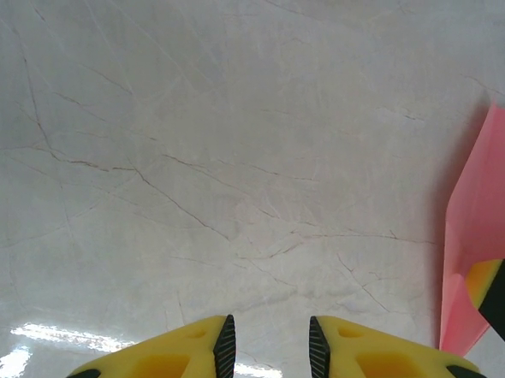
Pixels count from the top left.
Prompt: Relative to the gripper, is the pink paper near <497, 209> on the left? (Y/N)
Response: N

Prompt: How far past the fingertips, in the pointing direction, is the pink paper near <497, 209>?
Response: It's 15.9 cm.

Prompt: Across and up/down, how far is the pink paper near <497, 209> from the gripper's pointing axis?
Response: The gripper should go 17.4 cm right and 4.1 cm down.

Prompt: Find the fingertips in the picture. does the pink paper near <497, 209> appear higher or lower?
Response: In the picture, the pink paper near <497, 209> appears higher than the fingertips.

